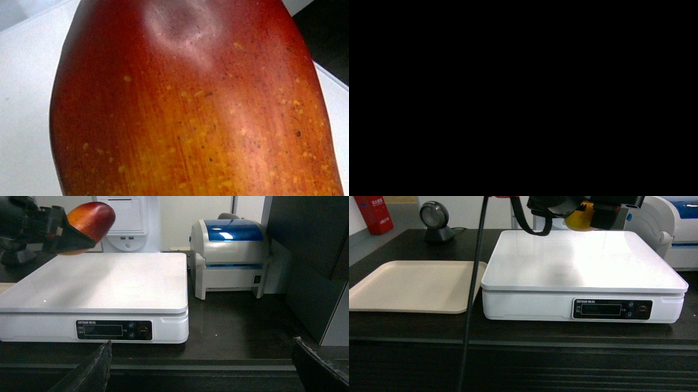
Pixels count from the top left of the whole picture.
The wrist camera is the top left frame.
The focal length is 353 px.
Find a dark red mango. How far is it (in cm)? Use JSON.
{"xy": [204, 155], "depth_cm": 6.0}
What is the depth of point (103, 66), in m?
0.065
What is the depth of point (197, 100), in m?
0.061
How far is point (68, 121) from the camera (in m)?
0.069
